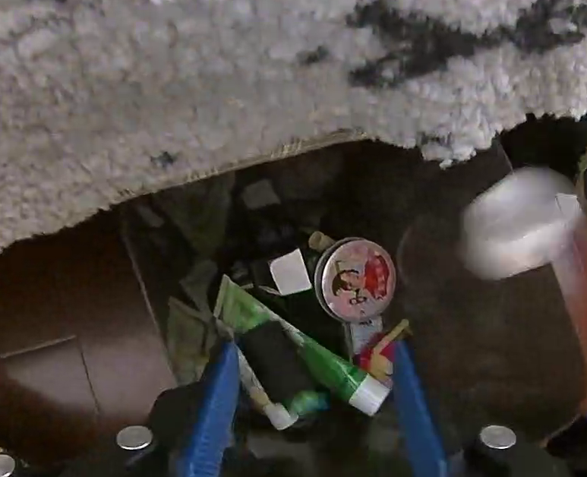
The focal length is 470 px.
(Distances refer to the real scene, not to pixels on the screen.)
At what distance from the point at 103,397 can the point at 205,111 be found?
0.348m

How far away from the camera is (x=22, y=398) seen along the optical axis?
366 millimetres

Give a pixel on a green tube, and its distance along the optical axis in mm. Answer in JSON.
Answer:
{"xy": [310, 358], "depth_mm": 355}

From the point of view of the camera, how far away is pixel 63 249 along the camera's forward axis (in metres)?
0.396

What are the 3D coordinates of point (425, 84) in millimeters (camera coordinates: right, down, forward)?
(40, -47, 134)

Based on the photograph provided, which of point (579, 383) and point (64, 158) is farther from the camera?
point (579, 383)

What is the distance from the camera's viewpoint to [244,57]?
10.4 cm

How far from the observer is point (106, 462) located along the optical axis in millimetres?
70

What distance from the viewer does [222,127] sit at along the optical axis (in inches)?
5.33

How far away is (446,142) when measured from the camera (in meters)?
0.152

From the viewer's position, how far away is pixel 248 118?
0.447 feet

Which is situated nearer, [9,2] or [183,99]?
[9,2]

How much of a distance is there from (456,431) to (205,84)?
97 mm

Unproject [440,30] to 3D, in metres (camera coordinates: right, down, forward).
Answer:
(0.039, -0.055, 0.111)

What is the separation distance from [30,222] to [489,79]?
5.98 inches

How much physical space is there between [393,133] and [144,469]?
13.3cm

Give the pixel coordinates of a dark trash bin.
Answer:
[493,352]

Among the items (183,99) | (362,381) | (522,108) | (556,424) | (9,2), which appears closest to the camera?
(9,2)

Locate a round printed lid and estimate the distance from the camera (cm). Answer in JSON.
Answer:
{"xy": [358, 276], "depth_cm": 36.6}

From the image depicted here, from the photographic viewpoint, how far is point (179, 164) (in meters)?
0.149
